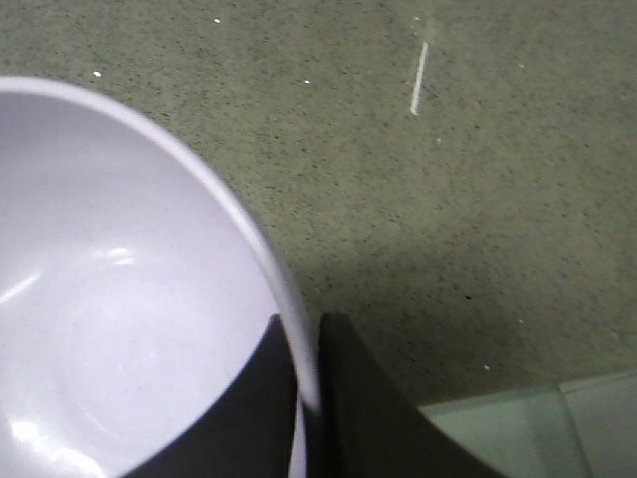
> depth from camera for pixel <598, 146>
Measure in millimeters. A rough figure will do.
Its depth is about 444 mm.
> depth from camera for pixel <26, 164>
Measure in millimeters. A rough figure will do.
Its depth is about 148 mm.
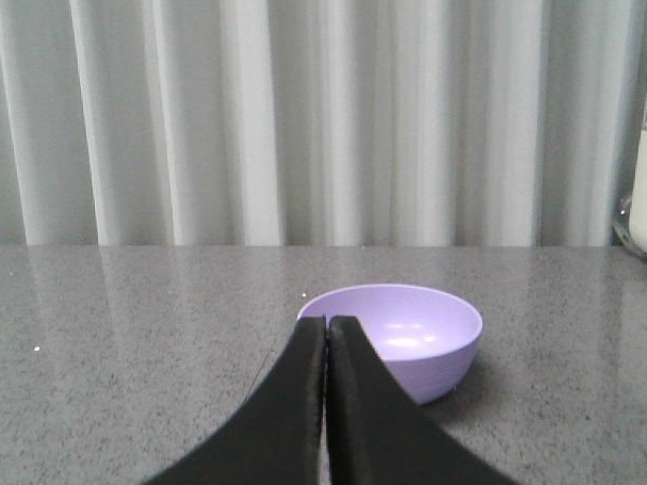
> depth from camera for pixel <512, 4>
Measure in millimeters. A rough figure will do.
Its depth is about 688 mm.
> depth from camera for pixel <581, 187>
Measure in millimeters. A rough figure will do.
Its depth is about 769 mm.
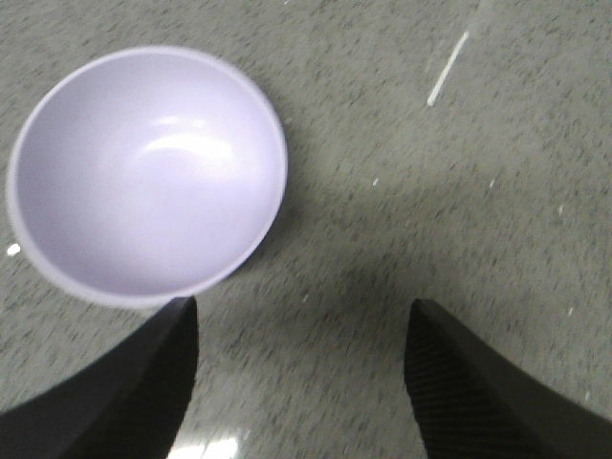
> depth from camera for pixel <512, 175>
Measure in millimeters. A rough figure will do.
Its depth is about 318 mm.
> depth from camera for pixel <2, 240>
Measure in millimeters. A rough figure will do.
Its depth is about 281 mm.
